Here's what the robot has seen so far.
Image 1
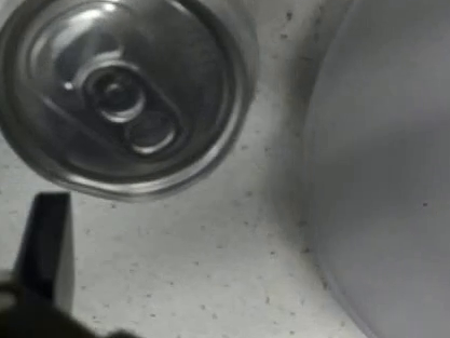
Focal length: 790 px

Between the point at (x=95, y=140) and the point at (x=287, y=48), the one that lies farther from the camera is the point at (x=287, y=48).
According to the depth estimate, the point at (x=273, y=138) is 11.3 in from the camera.
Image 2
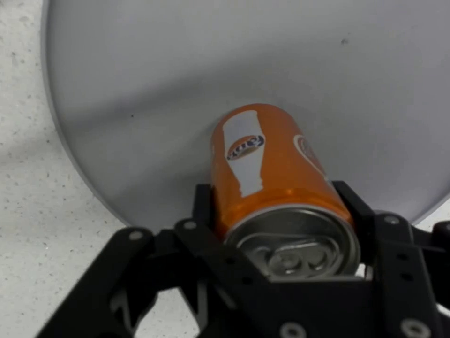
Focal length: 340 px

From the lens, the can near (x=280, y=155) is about 6.0 in away.
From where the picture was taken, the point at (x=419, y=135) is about 8.7 in away.
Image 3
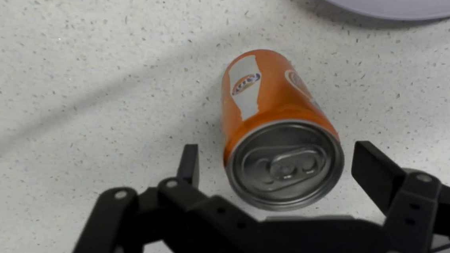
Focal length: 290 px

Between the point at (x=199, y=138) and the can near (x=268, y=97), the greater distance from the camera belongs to the point at (x=199, y=138).
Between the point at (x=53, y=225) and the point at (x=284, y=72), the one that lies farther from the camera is the point at (x=53, y=225).
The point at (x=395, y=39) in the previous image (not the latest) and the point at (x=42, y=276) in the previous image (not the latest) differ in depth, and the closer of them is the point at (x=395, y=39) in the previous image (not the latest).
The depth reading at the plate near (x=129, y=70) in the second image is 7.7 in.
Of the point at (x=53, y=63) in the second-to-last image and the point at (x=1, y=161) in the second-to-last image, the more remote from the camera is the point at (x=1, y=161) in the second-to-last image.
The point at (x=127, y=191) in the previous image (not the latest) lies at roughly 9.0 in from the camera.
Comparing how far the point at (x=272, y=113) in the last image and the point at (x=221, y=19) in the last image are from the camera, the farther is the point at (x=221, y=19) in the last image.
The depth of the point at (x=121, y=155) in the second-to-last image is 8.6 in.
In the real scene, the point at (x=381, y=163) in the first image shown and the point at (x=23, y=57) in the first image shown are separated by 6.5 in, point to point.
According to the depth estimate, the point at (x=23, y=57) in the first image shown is 6.0 in from the camera.
